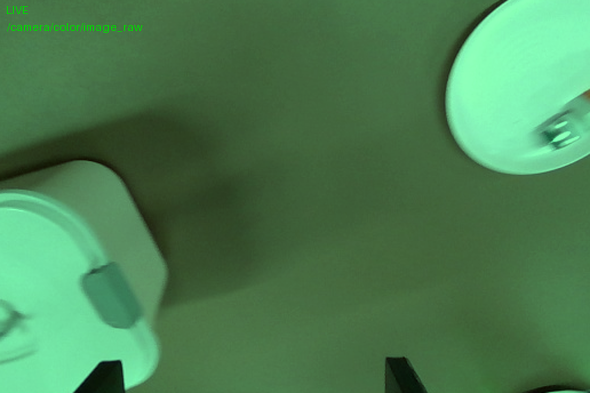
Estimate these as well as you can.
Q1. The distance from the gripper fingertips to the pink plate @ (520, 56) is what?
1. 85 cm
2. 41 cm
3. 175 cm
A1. 2

